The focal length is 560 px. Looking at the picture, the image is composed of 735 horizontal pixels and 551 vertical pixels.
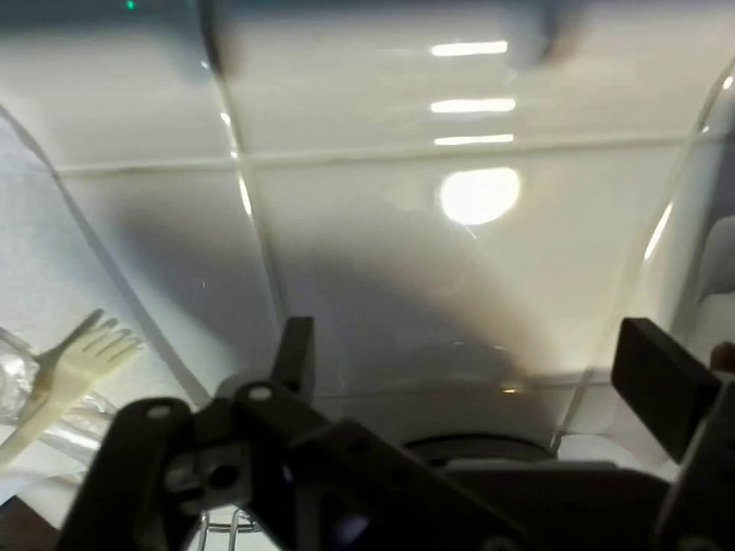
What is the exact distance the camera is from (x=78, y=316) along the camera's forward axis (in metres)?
0.25

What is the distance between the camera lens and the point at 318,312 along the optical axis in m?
0.26

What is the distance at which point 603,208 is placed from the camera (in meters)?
0.22

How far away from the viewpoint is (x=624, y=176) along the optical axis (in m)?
0.21

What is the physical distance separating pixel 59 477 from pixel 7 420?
0.08 meters

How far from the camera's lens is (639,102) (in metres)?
0.19

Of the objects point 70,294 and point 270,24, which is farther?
point 70,294

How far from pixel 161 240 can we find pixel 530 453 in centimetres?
26.3

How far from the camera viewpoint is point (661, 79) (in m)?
0.18

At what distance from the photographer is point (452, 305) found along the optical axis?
0.26 metres

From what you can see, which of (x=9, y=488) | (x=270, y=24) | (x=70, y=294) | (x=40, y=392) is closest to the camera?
(x=270, y=24)

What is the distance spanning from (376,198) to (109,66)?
98mm

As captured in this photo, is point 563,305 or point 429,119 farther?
point 563,305

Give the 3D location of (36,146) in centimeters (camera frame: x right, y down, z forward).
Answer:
(-11.2, -4.4, 18.8)

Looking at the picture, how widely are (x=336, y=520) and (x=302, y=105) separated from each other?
12.8 cm

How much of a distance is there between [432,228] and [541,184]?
4.4 cm

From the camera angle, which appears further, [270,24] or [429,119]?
[429,119]

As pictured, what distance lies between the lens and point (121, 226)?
0.710ft

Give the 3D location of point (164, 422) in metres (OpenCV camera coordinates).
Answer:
(-0.038, 0.027, 0.103)

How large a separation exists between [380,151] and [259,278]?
81 millimetres

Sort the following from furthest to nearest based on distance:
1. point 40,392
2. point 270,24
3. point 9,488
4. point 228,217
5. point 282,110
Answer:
point 9,488, point 40,392, point 228,217, point 282,110, point 270,24

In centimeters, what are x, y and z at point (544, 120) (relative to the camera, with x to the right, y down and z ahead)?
(5.9, -5.2, 18.9)

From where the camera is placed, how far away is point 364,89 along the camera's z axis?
17.7cm
